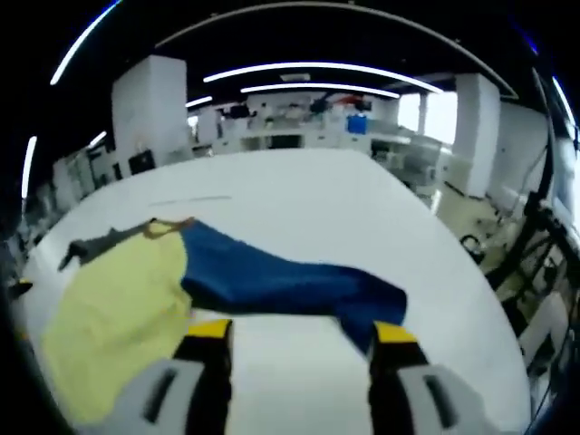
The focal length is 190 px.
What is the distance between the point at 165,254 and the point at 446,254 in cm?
43.6

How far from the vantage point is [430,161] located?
1.736m

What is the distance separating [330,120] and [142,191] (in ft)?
7.021

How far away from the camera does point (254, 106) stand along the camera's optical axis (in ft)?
16.577

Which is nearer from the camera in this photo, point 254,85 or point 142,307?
point 142,307

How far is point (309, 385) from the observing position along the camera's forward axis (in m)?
0.116

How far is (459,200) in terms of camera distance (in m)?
2.365

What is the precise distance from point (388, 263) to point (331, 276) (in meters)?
0.093

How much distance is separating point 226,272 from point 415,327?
218 millimetres

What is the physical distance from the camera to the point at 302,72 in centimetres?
427.4

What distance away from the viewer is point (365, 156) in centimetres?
79.6

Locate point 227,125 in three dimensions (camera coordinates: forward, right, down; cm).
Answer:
(202.2, -87.9, -141.1)

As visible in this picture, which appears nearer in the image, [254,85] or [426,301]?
[426,301]

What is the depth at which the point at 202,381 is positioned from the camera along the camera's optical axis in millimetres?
50

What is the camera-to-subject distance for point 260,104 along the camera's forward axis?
5083 mm

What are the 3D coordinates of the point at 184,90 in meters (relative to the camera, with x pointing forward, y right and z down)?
(2.162, -1.974, -2.564)

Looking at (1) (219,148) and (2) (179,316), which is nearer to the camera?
(2) (179,316)

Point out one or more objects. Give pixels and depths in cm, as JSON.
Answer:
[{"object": "blue sleeve", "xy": [281, 276], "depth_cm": 20.1}]
